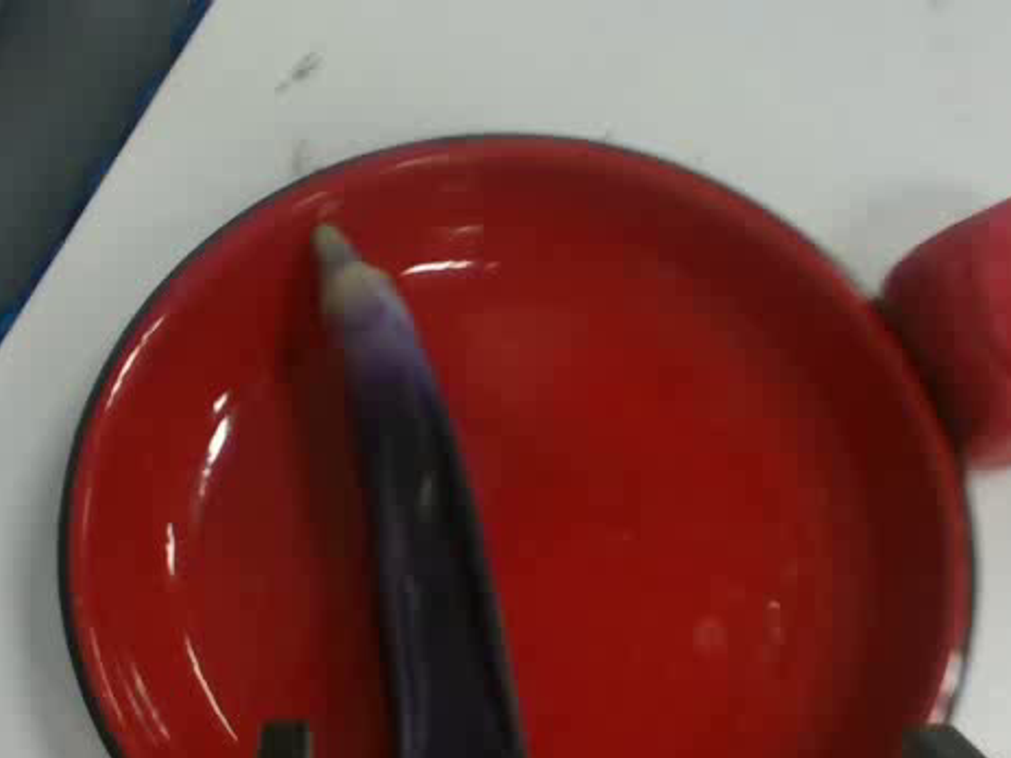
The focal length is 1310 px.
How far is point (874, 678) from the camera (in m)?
0.352
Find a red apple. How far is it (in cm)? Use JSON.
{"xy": [1001, 329], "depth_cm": 35.2}
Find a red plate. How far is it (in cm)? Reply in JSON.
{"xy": [707, 502], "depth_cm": 38.0}
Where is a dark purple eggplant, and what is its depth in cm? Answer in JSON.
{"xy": [434, 634], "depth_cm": 35.1}
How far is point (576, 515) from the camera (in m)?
0.380
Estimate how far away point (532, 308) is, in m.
0.400
